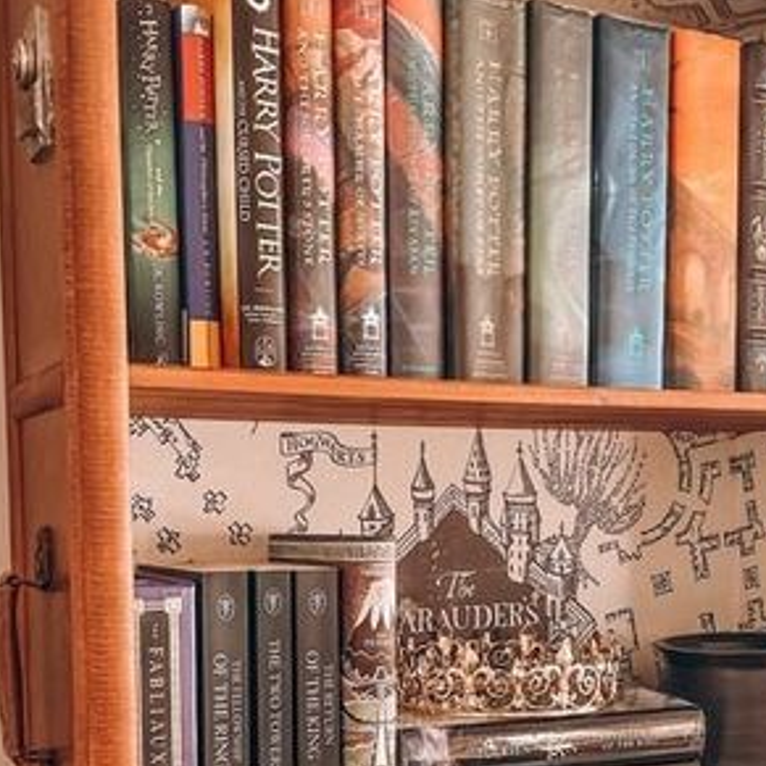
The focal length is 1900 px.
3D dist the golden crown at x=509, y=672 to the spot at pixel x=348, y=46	39 cm
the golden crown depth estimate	118 cm
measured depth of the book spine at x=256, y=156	101 cm
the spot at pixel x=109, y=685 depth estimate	90 cm
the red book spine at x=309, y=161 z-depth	102 cm
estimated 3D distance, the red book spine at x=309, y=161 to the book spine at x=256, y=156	3 cm
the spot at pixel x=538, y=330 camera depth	109 cm
